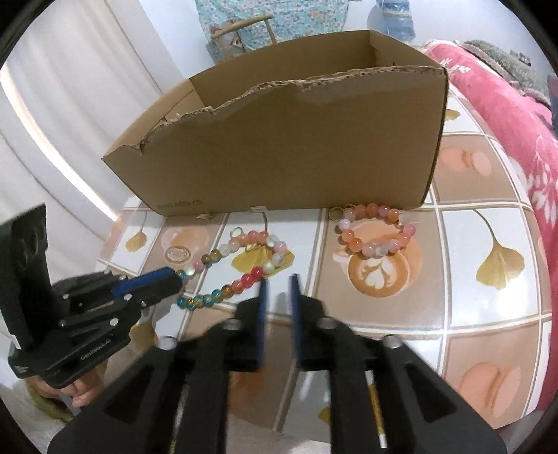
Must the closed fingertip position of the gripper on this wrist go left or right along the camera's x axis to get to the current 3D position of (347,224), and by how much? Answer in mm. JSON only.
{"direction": "right", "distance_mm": 52}

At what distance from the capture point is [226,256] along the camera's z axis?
7.18 inches

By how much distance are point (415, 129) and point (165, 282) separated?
0.654 ft

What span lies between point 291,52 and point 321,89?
24.2 centimetres

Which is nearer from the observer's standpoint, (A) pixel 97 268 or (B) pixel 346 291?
(B) pixel 346 291

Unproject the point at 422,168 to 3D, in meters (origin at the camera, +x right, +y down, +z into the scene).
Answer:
(0.096, -0.041, 0.114)

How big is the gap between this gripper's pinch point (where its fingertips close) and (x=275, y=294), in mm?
22

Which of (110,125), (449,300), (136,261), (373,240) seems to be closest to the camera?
(449,300)

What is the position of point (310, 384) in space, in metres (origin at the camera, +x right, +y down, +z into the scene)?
(0.021, 0.095, 0.106)

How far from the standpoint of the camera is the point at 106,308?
102 millimetres

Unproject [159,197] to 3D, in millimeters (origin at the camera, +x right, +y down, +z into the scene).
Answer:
(-129, -36, 209)

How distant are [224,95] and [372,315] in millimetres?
383

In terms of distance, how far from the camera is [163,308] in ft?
0.56

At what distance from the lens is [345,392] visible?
4.6 centimetres

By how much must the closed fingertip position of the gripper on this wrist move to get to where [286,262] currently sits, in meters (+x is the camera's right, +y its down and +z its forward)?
(0.006, -0.013, 0.032)

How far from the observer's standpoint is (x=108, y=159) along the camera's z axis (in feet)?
0.53

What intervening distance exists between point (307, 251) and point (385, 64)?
0.22 m

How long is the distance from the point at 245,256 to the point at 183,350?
113mm

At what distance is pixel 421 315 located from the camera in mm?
106

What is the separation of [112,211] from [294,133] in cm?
139.0

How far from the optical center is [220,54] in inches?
53.57

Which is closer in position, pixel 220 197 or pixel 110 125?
pixel 220 197

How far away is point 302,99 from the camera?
96mm

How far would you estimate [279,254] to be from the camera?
16.4 centimetres

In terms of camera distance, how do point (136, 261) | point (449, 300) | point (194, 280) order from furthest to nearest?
point (136, 261) → point (194, 280) → point (449, 300)

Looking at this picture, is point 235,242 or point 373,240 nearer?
point 373,240

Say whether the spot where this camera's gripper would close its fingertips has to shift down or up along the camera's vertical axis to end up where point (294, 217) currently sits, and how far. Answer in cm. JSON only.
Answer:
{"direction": "up", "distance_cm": 4.8}
